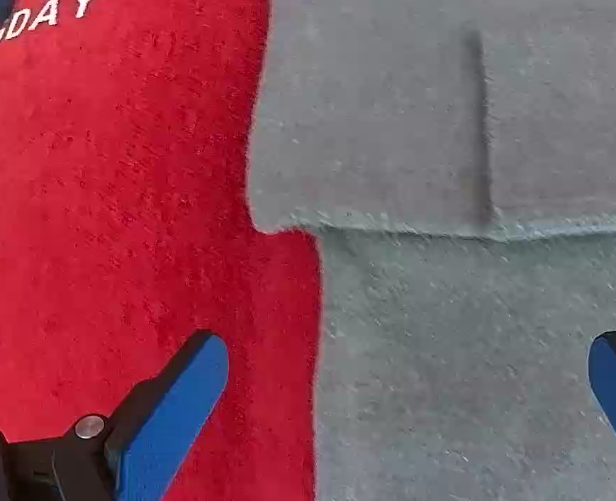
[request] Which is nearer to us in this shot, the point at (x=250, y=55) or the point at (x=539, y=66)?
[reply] the point at (x=539, y=66)
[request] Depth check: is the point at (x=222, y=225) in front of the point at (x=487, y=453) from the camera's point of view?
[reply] no
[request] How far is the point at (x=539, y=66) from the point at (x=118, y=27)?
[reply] 241 mm
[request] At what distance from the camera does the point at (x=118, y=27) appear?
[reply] 228 mm
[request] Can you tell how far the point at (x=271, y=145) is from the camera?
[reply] 193 mm
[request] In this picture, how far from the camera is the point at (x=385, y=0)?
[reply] 178 mm
